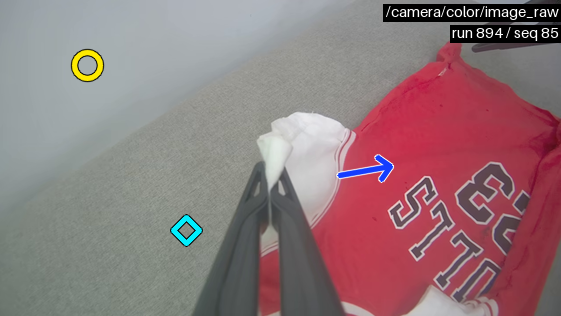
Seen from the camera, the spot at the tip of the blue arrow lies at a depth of 250 mm.
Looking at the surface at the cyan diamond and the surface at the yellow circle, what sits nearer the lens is the surface at the cyan diamond.
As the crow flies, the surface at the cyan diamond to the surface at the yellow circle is 344 mm.
